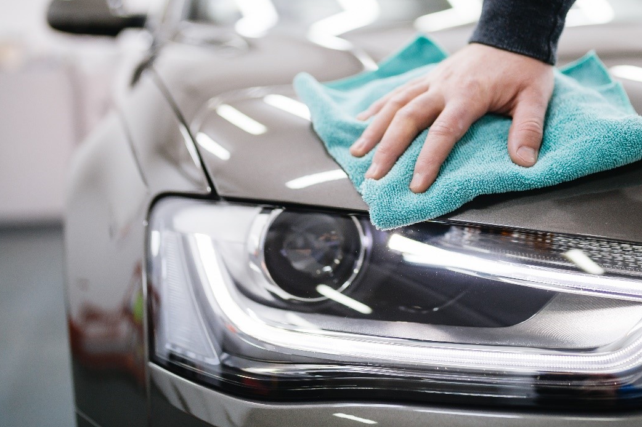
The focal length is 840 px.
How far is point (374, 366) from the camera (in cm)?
74.5
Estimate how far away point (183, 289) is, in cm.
79.8
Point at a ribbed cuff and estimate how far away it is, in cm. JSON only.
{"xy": [524, 14], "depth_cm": 93.9}
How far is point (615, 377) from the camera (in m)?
0.735
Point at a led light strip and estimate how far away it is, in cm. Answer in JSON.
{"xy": [440, 349], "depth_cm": 74.9}
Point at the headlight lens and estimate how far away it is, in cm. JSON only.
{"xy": [431, 307], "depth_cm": 76.6}
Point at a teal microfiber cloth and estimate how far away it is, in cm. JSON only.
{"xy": [482, 150], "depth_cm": 83.7}
